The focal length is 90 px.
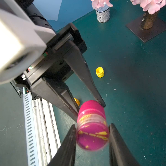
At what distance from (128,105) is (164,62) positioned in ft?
0.724

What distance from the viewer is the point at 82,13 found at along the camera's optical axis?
583 millimetres

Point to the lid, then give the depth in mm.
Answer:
(93, 135), 85 mm

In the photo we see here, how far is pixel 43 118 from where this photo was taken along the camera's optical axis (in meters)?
0.410

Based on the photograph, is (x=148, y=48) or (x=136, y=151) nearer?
(x=136, y=151)

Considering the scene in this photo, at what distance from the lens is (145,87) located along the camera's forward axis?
0.330 m

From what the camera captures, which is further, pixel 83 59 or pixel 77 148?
pixel 77 148

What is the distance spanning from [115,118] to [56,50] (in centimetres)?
30.1

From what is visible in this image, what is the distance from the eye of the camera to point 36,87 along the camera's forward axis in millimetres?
113

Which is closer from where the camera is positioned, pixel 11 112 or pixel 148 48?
pixel 148 48

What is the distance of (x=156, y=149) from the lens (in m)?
0.265

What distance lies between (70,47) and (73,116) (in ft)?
0.259

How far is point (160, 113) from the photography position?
0.290 m

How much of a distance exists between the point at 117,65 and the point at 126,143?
0.269m

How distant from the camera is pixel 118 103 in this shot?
1.116ft

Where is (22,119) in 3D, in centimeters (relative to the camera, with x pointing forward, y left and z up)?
(43.7, 26.0, -14.7)

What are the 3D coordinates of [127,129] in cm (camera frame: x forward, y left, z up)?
(30.4, -14.8, -14.3)

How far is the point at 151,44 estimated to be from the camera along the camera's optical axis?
0.379m
